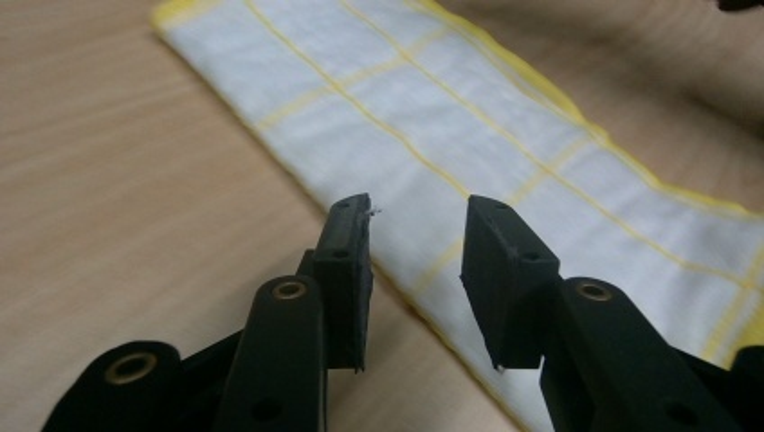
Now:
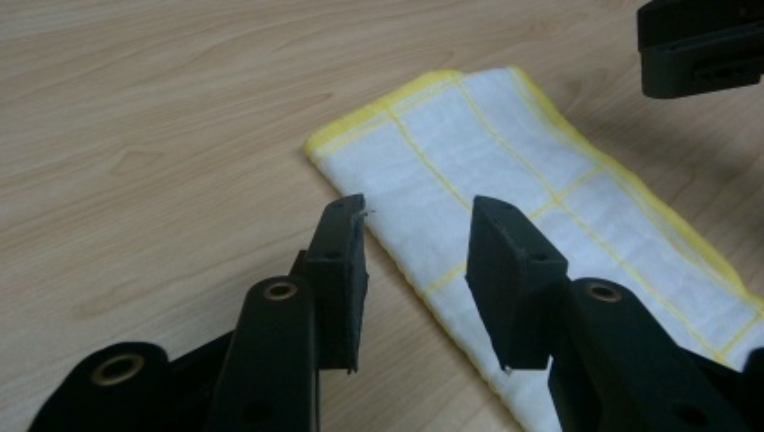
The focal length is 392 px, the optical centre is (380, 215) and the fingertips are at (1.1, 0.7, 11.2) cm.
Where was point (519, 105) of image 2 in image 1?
out of view
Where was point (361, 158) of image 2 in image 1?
[207, 28]
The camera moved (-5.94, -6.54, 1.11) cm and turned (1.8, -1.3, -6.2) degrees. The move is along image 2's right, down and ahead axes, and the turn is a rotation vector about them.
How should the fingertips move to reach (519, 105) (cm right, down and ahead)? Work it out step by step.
In image 1: out of view, so can't triangulate
Estimated depth ≈ 21.7 cm
Right of the camera ≈ 7.8 cm
Down from the camera ≈ -6.2 cm
From the fingertips = (right, down, depth) - fingertips = (7.8, -6.2, 21.7) - (1.1, 0.7, 11.2) = (6.7, -6.9, 10.5) cm
Would closing now pinch that exact spot? no
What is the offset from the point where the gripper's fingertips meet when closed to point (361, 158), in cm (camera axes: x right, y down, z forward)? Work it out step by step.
In image 1: (207, 28)
Lens distortion: small
Without the rotation = (207, 28) rotated by (-1.8, 1.3, 6.2) degrees = (240, 28)
Disparity in y = 28 - 158 = -130 px
Pixels from centre = 28 - 215 = -187 px
Depth = (focal length × move down - pixels from centre × move ahead) / disparity = (392 × (-6.54) - (-187) × 1.11) / (-130) = (-2563.68 - (-207.57)) / (-130) = -2356.11 / (-130) = 18.1 cm
Right of the camera = (x - centre x) × depth / focal length = (361 - 380) × 18.1 / 392 = -0.9 cm
Down from the camera = (y - centre y) × depth / focal length = (158 - 215) × 18.1 / 392 = -2.6 cm
From the fingertips = (right, down, depth) - fingertips = (-0.9, -2.6, 18.1) - (1.1, 0.7, 11.2) = (-2.0, -3.3, 6.9) cm
Would closing now pinch that exact spot? no
